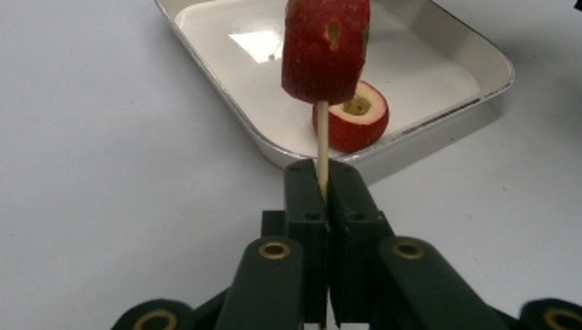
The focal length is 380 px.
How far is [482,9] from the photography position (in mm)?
274

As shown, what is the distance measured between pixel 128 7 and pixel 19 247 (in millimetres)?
148

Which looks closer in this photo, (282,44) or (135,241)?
(135,241)

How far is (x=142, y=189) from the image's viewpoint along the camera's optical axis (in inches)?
5.40

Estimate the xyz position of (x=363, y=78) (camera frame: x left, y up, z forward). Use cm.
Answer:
(-3.7, 4.4, 19.5)

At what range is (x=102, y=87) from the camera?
0.17 m

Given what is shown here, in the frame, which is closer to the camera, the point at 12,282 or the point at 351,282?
the point at 351,282

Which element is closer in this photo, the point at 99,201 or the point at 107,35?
the point at 99,201

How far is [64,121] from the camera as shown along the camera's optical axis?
151 millimetres

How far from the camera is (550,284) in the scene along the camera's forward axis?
139mm

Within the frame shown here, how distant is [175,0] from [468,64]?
0.549 feet

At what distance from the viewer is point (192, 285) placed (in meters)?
0.12

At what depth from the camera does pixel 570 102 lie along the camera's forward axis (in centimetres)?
21.6

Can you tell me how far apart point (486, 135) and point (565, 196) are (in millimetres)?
42

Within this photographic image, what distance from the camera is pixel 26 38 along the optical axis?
0.18m

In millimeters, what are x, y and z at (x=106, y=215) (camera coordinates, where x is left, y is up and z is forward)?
(65, -18, 128)

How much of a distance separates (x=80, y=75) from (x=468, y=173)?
18.2 cm
